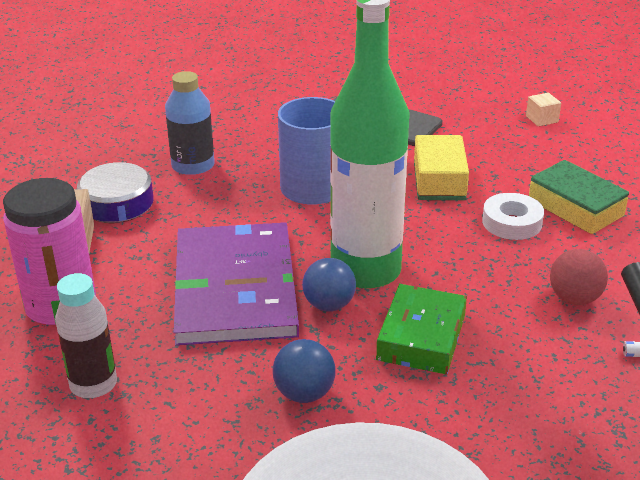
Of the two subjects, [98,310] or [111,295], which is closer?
[98,310]

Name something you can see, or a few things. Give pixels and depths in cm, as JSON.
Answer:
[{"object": "book", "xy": [234, 284], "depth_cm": 101.1}, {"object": "mug", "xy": [305, 149], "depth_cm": 111.8}]

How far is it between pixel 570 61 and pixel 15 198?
0.884 metres

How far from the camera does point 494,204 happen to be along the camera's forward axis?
112.4 cm

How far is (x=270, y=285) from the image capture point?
1009 mm

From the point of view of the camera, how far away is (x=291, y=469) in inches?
31.96

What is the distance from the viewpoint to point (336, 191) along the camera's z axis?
982mm

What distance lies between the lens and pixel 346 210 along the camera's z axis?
983 millimetres

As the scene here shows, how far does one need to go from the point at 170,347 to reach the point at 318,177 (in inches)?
11.47

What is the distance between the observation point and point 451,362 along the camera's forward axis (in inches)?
36.92

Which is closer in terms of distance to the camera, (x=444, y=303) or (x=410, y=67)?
(x=444, y=303)

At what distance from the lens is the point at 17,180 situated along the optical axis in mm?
1208

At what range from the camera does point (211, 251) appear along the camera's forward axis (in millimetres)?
1058

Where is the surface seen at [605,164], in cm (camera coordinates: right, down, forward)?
(35.6, -9.4, 123.1)

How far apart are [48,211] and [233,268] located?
0.686ft

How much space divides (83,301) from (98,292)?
18.2 cm

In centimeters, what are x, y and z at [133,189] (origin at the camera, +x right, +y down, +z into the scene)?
(-21.2, -5.7, 112.4)

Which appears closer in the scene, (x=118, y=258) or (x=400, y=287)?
(x=400, y=287)
